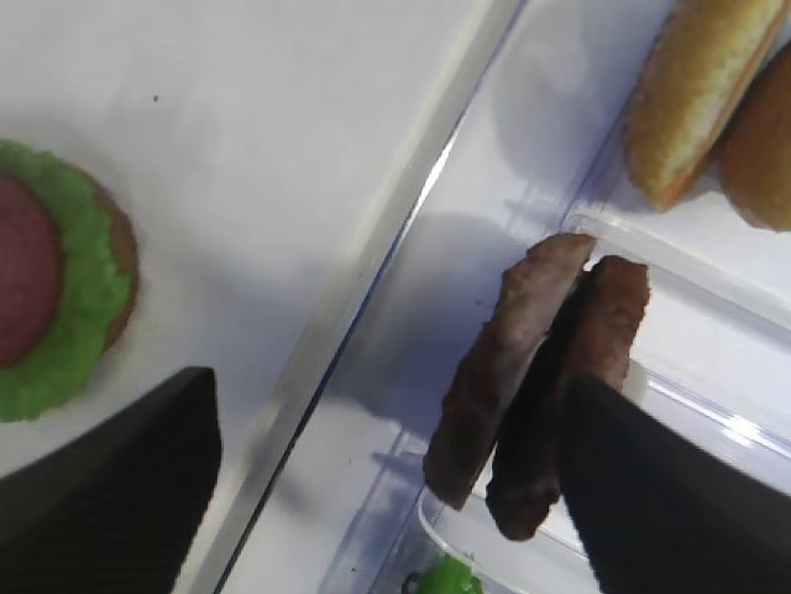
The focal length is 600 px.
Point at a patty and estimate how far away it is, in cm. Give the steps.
Location: (31, 259)
Opposite edges: (31, 194), (31, 349)
Apparent span = 349 − 194 = 155 px
Actual span ≈ 6.1 cm
Distance from the camera = focal length × actual span ÷ apparent span = 600 × 6.1 ÷ 155 = 23.6 cm
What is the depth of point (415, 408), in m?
0.252
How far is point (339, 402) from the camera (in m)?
0.256
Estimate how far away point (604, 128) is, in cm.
24.1
